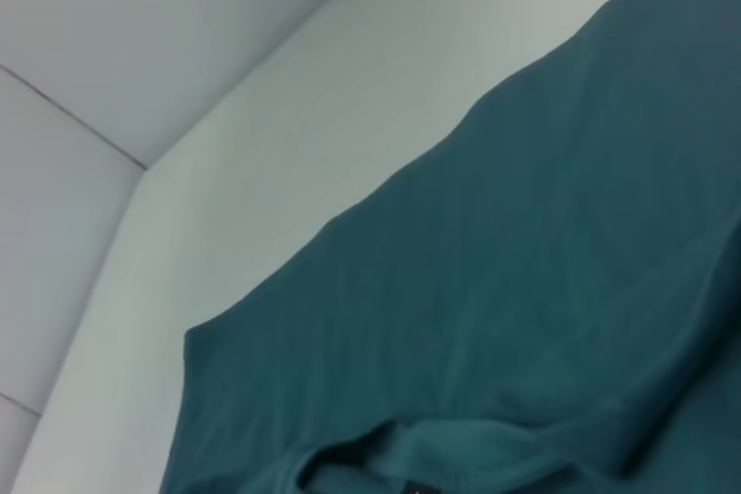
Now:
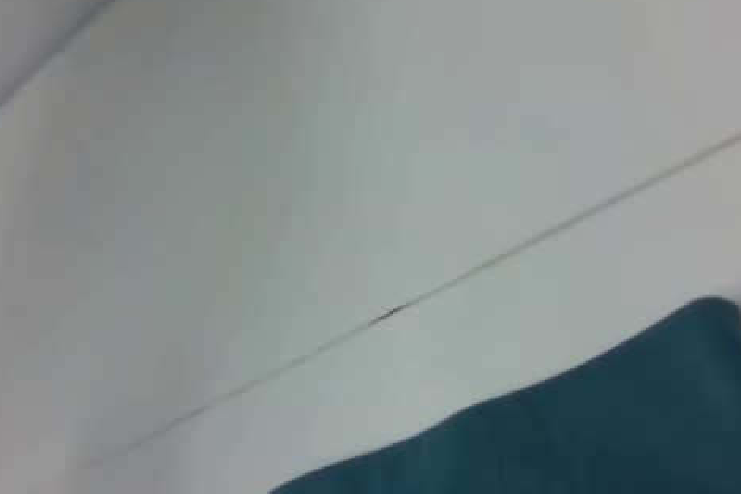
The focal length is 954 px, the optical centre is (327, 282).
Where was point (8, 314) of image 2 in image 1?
[188, 317]
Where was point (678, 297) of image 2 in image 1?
out of view
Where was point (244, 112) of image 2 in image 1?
[415, 127]
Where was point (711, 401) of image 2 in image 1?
out of view
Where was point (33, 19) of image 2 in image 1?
[221, 53]
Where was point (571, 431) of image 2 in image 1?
[739, 408]
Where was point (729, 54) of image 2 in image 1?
out of view
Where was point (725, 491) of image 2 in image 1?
out of view
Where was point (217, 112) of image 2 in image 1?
[389, 129]
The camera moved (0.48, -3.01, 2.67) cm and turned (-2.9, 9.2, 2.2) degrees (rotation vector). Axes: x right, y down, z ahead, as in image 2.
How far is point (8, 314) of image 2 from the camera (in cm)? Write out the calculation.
Match in image 1: (188, 317)
Lens distortion: small
With the camera's turn undone = (188, 317) rotated by (2.9, -9.2, -2.2) degrees = (27, 278)
Parallax in y = 278 − 314 = -36 px
Pixels from centre = 278 − 282 = -4 px
Depth = (focal length × move down − pixels from centre × move ahead) / parallax = (954 × (-3.01) − (-4) × 2.67) / (-36) = (-2871.54 − (-10.68)) / (-36) = -2860.86 / (-36) = 79.5 cm
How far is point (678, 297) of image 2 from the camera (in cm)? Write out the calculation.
Match in image 1: out of view, so can't triangulate
Depth by eye ≈ 33.3 cm
